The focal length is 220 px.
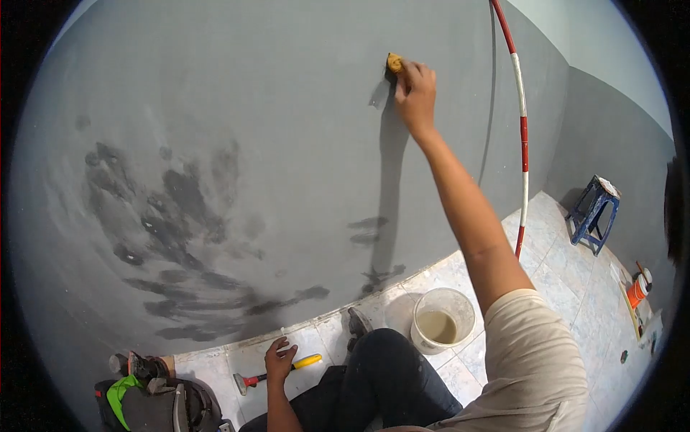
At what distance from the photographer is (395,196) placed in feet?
1.94

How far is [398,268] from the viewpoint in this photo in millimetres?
822

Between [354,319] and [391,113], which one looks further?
[354,319]

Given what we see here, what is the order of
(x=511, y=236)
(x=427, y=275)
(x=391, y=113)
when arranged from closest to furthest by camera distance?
(x=391, y=113), (x=427, y=275), (x=511, y=236)

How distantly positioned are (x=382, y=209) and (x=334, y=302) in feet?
1.38

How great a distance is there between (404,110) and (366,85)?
90mm

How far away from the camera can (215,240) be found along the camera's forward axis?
1.411 feet

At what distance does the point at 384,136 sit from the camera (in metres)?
0.47

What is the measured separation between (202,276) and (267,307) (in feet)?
0.81

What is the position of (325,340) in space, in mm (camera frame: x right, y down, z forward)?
(-71, 467, 706)

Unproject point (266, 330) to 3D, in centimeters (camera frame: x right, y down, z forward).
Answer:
(-29.6, 44.5, 70.8)

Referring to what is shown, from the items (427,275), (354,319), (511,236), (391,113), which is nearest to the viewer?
(391,113)

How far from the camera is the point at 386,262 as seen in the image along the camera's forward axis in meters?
0.76

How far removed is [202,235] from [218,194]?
10.9 cm

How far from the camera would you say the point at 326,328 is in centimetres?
74.7

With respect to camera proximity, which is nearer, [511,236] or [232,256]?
[232,256]

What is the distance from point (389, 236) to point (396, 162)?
0.25 meters

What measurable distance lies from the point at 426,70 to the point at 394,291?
0.78 m

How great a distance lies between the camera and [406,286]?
2.835 feet

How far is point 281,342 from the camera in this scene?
0.57m

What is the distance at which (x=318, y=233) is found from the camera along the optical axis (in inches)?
21.44

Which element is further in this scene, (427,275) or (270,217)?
(427,275)

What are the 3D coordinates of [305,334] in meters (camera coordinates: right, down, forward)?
(-0.147, 0.456, 0.728)
